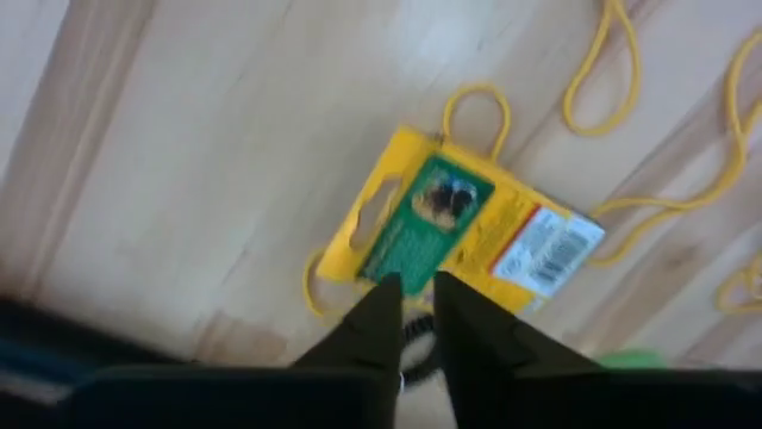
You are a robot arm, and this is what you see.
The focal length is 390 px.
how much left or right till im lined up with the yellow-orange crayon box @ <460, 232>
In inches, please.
right 0.8 inches
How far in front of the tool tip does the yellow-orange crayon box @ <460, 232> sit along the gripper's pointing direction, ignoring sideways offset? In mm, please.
46 millimeters
